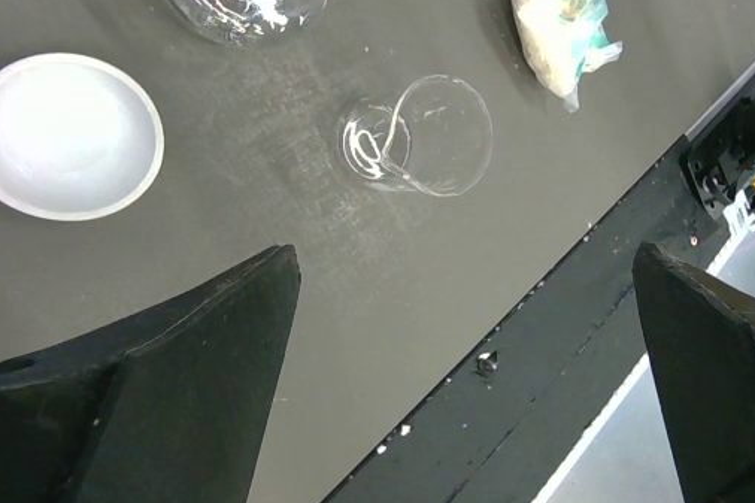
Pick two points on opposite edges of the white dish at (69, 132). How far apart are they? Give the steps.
Physical size ≈ 6.5 cm
Edges: (69, 54), (69, 220)
Size in pixels = 220 - 54 = 166 px
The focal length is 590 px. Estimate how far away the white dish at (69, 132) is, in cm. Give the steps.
Distance = focal length * physical size / size in pixels = 590 * 6.5 / 166 = 23.1 cm
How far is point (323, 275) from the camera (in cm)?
31.2
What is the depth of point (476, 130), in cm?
37.3
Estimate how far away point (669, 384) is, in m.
0.122
